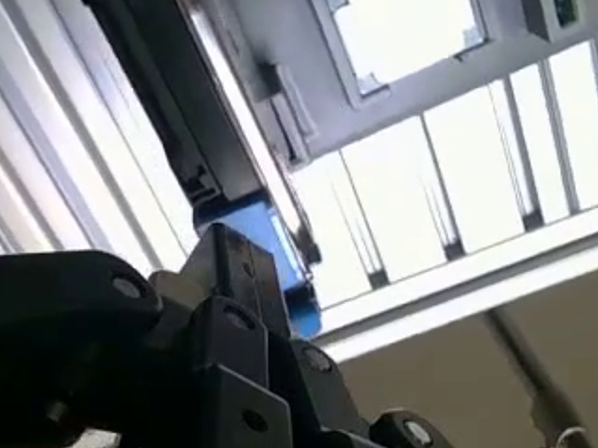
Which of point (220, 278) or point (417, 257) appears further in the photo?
point (417, 257)

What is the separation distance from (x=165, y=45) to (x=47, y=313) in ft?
0.301

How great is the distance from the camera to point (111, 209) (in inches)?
13.70

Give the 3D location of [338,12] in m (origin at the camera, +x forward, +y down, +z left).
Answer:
(0.301, -0.082, -0.014)

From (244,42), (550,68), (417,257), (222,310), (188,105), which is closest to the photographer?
(222,310)

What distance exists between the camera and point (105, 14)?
0.164m

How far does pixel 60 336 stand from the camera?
0.096 metres

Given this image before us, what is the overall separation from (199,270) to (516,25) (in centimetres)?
22.7

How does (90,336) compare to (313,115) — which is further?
(313,115)

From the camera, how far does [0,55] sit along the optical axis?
1.016 feet

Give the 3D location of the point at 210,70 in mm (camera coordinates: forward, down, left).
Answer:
(173, -35, 21)

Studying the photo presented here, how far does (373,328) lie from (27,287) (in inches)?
12.19

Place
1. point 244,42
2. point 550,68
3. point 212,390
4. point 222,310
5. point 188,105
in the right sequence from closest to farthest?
point 212,390 → point 222,310 → point 188,105 → point 244,42 → point 550,68

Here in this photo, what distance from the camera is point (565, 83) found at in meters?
0.347

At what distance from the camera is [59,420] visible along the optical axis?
0.330 feet

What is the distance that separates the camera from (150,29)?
0.166 metres

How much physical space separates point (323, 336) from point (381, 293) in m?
0.039

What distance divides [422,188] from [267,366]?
0.866 feet

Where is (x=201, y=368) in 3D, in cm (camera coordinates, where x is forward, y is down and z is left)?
(9.9, 2.0, 1.3)

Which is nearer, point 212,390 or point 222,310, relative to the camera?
point 212,390

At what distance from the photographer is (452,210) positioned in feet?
1.213

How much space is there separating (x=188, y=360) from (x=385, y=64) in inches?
8.93

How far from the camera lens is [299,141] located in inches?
12.92
